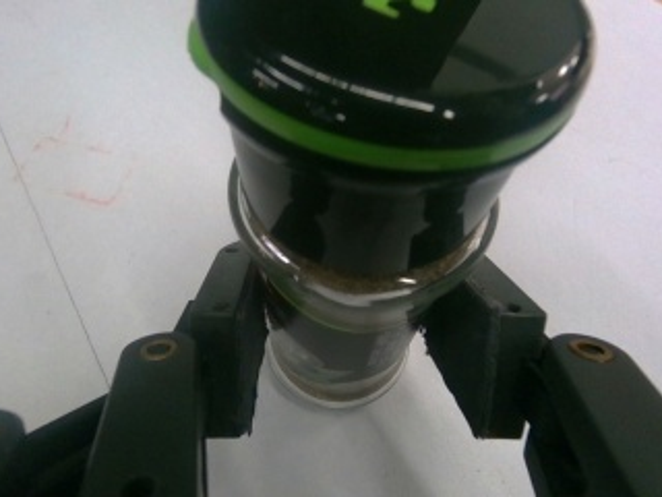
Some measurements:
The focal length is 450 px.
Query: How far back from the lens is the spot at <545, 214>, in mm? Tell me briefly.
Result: It's roughly 166 mm from the lens.
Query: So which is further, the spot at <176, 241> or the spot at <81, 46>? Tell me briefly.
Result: The spot at <81, 46>.
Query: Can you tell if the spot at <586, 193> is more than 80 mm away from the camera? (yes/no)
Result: yes
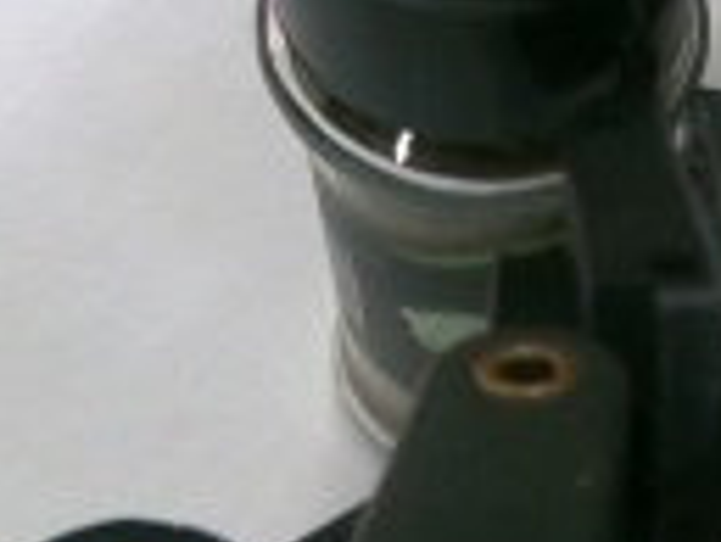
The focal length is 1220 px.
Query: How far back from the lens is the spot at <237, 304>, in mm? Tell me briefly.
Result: It's roughly 191 mm from the lens.
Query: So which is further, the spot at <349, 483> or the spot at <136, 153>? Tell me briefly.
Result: The spot at <136, 153>.
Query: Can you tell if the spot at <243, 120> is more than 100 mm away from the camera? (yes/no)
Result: yes
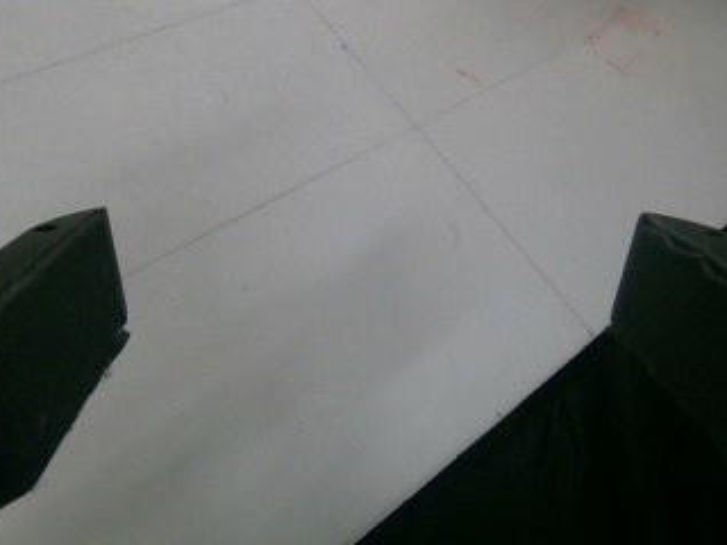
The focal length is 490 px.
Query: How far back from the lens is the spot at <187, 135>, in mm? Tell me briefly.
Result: It's roughly 182 mm from the lens.
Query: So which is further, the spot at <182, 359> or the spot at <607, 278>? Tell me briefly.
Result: The spot at <607, 278>.
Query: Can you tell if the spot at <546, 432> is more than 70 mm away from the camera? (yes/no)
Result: yes
